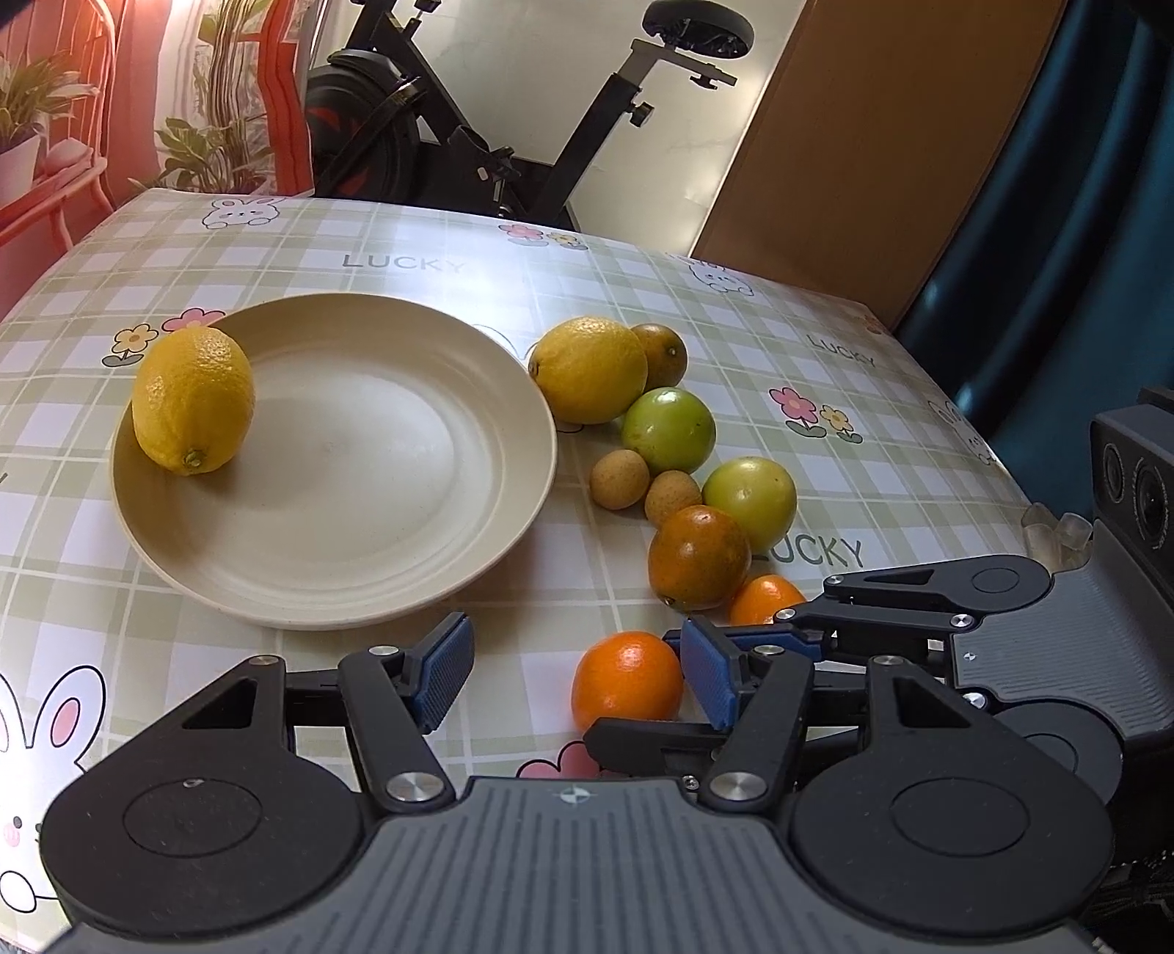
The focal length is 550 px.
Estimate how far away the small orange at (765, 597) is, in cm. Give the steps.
Physical size: about 2.9 cm
Opposite edges: (729, 620), (790, 582)
Size in pixels = sqrt((790 - 729)^2 + (620 - 582)^2) = 72 px
Depth = focal length * physical size / size in pixels = 550 * 2.9 / 72 = 22.2 cm
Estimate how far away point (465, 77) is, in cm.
105.7
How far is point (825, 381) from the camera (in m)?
0.421
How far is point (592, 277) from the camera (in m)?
0.419
